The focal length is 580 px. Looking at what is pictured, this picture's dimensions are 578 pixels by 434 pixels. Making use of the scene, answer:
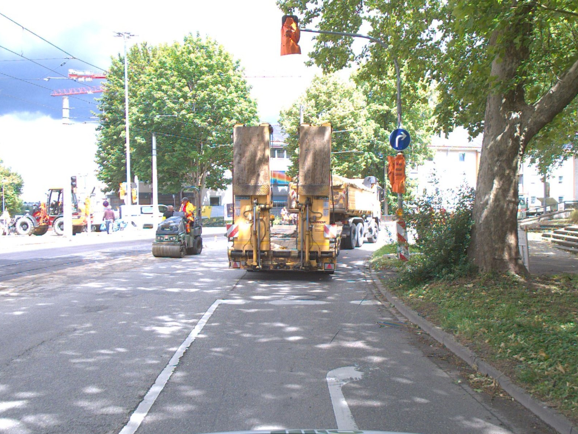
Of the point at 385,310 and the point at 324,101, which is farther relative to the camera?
the point at 324,101

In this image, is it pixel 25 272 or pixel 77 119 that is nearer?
pixel 25 272

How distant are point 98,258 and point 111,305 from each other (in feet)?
32.7

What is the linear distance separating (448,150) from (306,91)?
25991 mm

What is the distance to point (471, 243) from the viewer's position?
412 inches

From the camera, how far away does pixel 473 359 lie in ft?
20.3

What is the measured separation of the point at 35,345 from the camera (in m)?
6.88

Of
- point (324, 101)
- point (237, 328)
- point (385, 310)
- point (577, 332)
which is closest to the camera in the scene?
point (577, 332)

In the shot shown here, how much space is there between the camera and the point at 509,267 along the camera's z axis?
10.1m

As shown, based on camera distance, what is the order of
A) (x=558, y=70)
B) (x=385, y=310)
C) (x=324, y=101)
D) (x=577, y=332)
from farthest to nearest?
1. (x=324, y=101)
2. (x=558, y=70)
3. (x=385, y=310)
4. (x=577, y=332)

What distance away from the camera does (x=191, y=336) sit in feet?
24.1

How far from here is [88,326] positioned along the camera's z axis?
8095mm

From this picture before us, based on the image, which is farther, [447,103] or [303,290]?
[447,103]

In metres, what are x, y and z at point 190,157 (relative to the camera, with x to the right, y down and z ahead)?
(-7.50, -4.35, 44.33)

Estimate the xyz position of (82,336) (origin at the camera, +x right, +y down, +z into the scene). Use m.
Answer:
(-2.62, 1.43, 7.38)

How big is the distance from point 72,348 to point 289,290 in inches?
237

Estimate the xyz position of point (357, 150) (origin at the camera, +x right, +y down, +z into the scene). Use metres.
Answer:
(6.54, -6.06, 55.83)

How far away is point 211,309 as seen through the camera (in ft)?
31.3

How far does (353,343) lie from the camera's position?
23.4 feet

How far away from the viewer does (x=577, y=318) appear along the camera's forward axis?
23.2ft

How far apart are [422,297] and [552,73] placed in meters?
5.00

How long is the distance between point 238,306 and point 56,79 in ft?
43.8

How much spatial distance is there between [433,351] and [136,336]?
3.64 meters
